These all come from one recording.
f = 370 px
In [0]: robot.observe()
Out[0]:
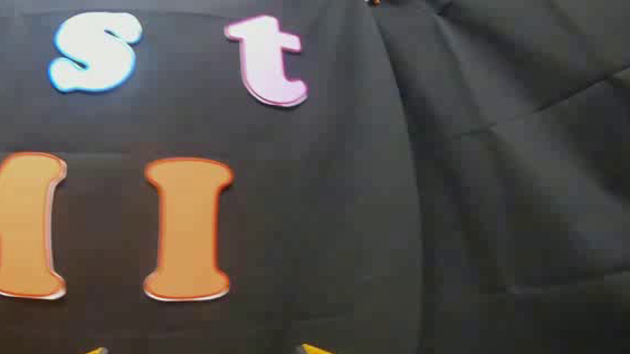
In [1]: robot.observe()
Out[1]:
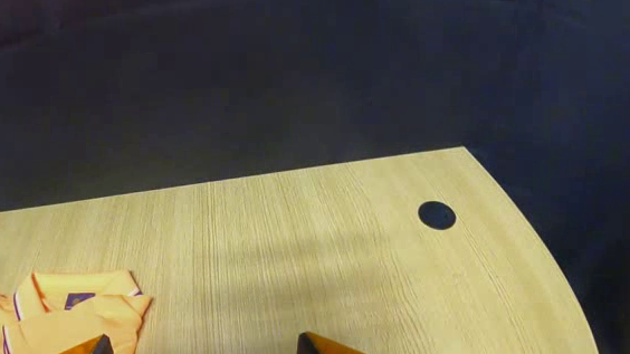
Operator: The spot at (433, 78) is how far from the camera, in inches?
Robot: Approx. 17.9 in.
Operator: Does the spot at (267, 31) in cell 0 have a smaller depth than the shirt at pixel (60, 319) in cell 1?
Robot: No.
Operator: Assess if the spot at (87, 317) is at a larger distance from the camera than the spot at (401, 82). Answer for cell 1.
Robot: No.
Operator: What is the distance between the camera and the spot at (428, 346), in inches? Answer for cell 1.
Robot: Approx. 12.4 in.
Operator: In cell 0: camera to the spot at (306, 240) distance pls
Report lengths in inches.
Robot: Approx. 28.7 in.
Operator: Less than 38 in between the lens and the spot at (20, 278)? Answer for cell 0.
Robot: Yes.
